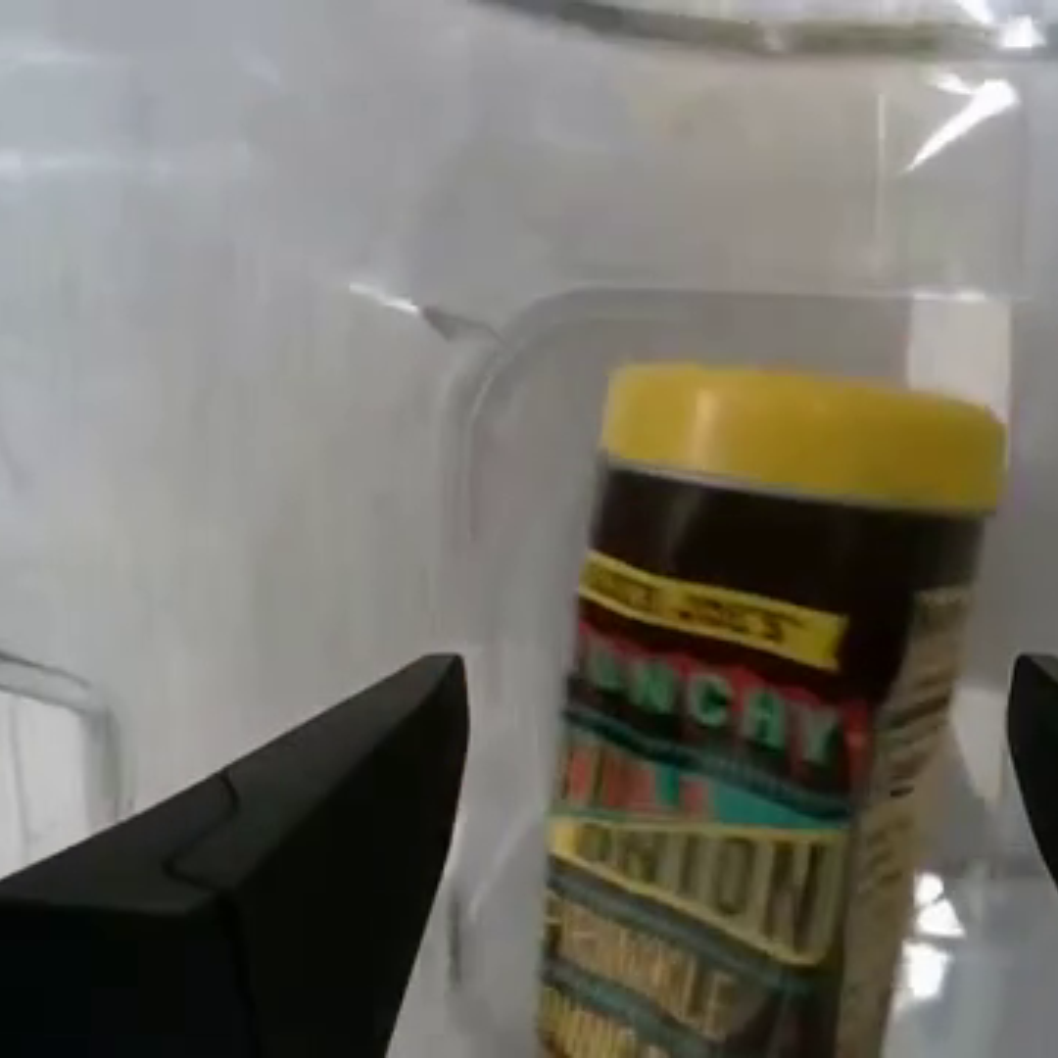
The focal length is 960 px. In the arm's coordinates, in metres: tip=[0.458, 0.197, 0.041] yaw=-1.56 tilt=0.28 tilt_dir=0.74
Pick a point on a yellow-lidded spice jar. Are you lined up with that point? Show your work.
Yellow-lidded spice jar: at (777, 706)
Spot straight below the gripper: (749, 703)
Offset right in the picture: about 0.004 m
Offset up in the picture: about 0.004 m
Picture right, in the arm's axes = (cos(yaw), sin(yaw)) = (cos(-1.56), sin(-1.56)) = (0.011, -1.000)
Picture up, in the arm's axes = (-sin(yaw), cos(yaw)) = (1.000, 0.011)
Move = offset right * picture right + offset up * picture up = 0.004 * (0.011, -1.000) + 0.004 * (1.000, 0.011) = (0.004, -0.004) m
Target = tip + move = (0.458, 0.197) + (0.004, -0.004) = (0.462, 0.193) m
Length of the move = sqrt(0.004^2 + (-0.004)^2) = 0.006 m
Lined up (within 0.02 m)? 0.006 < 0.02, so yes
